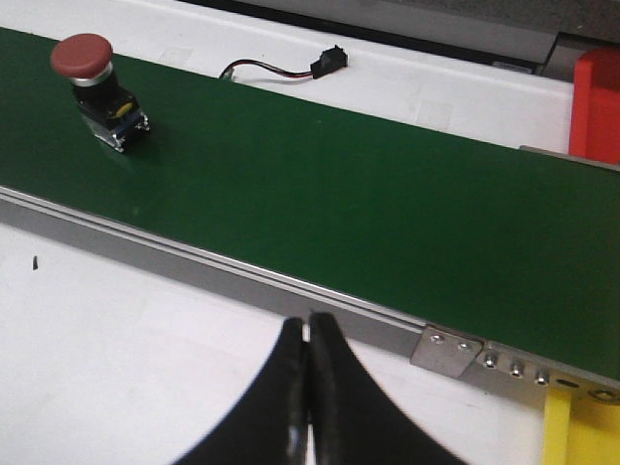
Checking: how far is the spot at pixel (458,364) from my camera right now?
approx. 12.3in

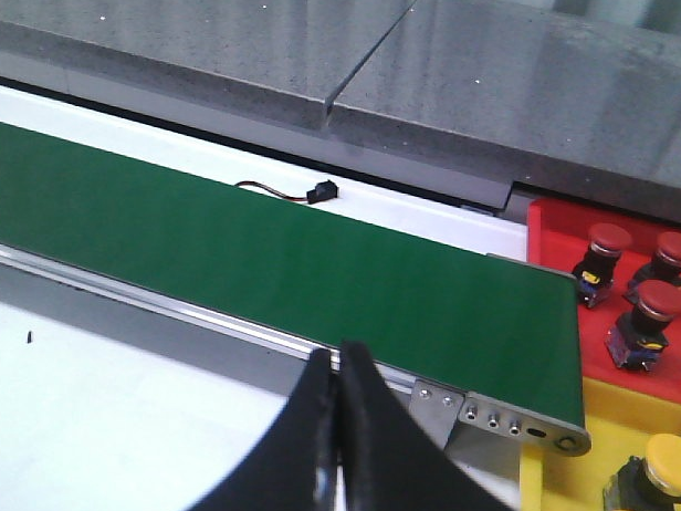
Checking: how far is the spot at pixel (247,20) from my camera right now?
approx. 31.0in

